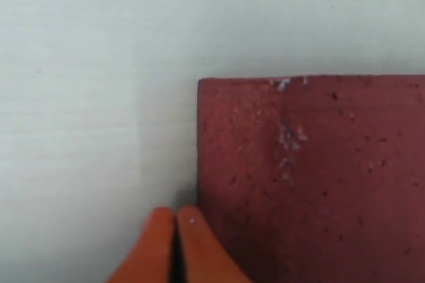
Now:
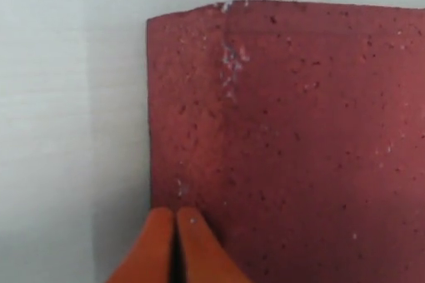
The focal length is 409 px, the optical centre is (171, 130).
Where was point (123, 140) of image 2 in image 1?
hidden
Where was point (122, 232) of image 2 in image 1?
hidden
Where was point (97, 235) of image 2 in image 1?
hidden
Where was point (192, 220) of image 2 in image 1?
on the gripper
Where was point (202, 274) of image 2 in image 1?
on the gripper
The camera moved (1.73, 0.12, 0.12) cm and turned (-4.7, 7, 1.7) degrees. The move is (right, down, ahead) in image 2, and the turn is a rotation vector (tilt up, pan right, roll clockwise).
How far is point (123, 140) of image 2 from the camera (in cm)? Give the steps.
Same point in image 1: hidden, so can't triangulate
Depth by eye: about 14.8 cm
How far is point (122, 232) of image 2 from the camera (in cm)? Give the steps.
Same point in image 1: hidden, so can't triangulate
Depth by eye: about 15.3 cm
